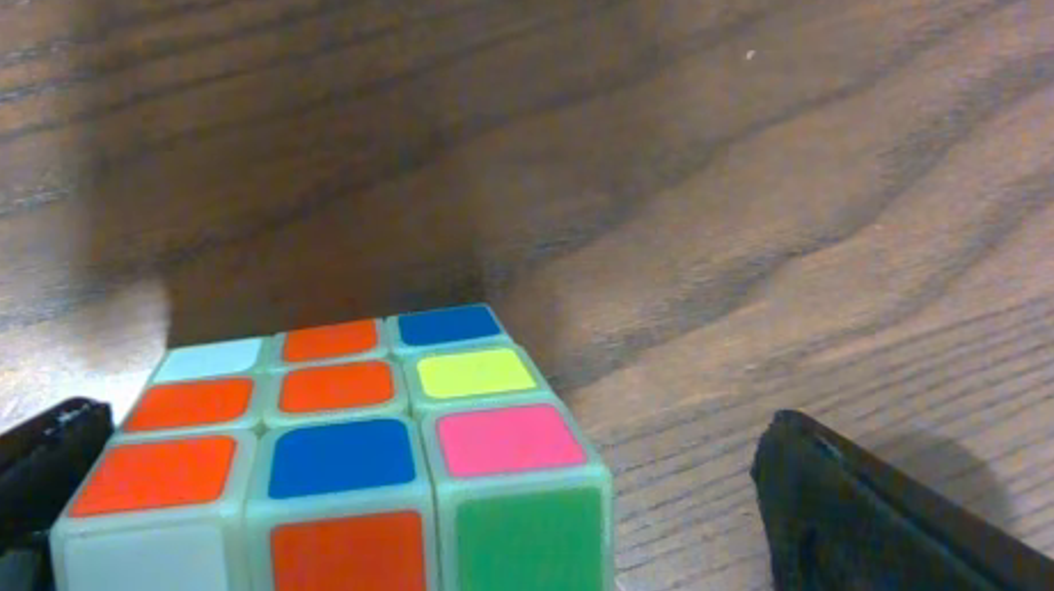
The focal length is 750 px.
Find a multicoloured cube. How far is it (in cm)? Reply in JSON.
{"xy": [351, 468], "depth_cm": 7.6}
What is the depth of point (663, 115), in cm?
13.0
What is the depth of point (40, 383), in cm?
12.3
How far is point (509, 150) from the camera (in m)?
0.13
